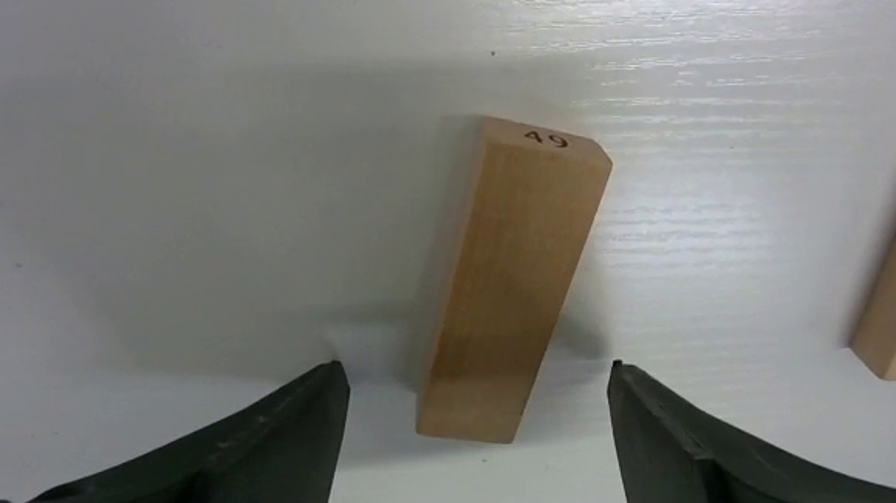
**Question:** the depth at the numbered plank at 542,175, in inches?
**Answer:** around 4.5 inches

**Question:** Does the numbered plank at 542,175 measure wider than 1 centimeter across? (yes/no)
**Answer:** yes

